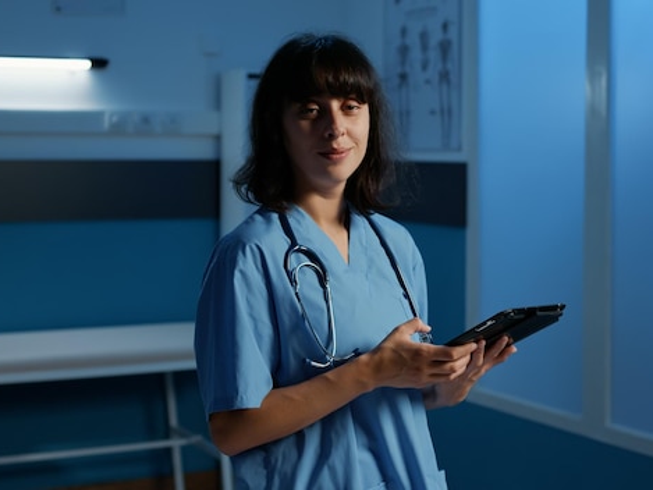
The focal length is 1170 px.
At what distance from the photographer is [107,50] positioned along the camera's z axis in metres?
3.84

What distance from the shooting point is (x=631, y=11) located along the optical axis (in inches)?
110

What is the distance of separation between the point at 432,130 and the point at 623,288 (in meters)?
0.99

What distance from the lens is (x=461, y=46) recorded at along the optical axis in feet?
11.4

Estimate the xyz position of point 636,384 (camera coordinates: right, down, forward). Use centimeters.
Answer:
(75, 34, 283)

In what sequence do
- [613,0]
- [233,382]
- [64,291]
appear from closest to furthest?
[233,382]
[613,0]
[64,291]

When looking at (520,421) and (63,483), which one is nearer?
(520,421)

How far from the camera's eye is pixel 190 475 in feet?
13.3

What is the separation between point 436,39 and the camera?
141 inches

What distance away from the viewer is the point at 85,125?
149 inches

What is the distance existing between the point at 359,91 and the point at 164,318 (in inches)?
102

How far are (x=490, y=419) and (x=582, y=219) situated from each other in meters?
0.73

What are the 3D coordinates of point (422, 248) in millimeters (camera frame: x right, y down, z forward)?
(306, 11, 3727)

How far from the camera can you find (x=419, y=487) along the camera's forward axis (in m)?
1.57

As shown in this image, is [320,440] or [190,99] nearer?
[320,440]

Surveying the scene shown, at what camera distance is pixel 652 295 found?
276 cm

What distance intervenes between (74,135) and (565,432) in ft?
6.00

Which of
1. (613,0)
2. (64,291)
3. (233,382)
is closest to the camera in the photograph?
(233,382)

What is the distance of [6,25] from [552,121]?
5.74 ft

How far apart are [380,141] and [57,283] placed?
2370 mm

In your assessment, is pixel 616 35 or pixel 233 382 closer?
pixel 233 382

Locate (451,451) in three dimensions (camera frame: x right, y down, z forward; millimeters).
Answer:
(387, 638, 3616)

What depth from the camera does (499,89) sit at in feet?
10.9
